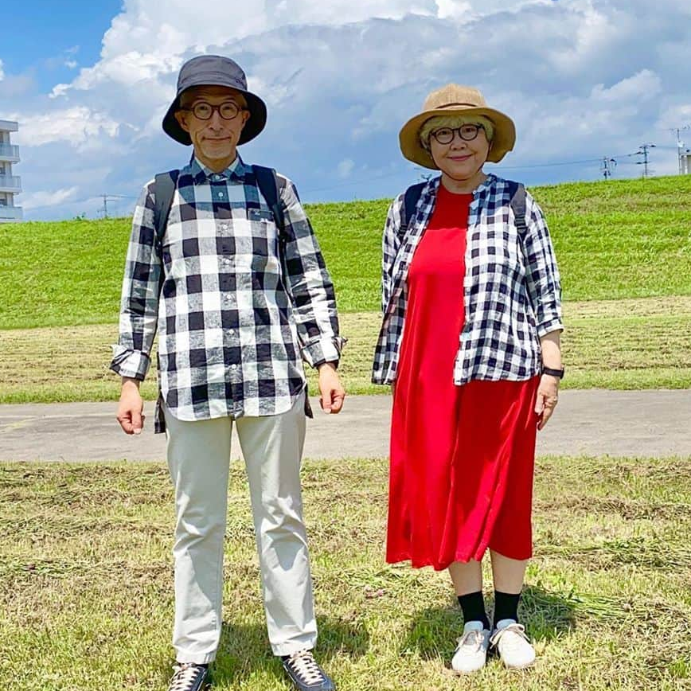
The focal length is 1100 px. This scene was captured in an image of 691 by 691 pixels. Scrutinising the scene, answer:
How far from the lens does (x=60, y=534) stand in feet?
19.9

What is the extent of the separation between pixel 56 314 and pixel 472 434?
25755 mm

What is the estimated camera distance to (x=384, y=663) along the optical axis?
4.08m

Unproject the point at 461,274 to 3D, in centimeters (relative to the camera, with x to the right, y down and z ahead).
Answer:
(43, -26, 405)

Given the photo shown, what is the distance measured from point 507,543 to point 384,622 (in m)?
0.72

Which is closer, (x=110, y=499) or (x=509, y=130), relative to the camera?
(x=509, y=130)

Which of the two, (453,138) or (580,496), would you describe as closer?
(453,138)

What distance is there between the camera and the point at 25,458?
8.75 meters

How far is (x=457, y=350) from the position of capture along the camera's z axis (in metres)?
4.03

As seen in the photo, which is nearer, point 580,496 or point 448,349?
point 448,349

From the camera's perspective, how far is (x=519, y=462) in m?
4.08

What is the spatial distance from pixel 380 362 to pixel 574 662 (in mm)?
1303

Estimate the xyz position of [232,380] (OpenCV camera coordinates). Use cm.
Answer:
(-38, 12, 373)

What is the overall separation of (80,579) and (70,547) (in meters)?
0.59

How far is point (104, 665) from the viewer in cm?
412

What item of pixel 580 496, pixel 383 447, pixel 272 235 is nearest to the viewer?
pixel 272 235

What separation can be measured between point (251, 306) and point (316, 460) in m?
4.44

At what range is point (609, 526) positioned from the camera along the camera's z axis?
5.80 metres

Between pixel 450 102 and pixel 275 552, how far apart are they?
1764mm

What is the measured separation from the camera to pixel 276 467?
3.81 meters

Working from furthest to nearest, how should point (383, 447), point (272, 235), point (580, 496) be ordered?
point (383, 447), point (580, 496), point (272, 235)

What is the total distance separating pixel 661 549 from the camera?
17.5 feet

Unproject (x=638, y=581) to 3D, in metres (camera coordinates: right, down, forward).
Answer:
(1.28, 1.03, 4.86)
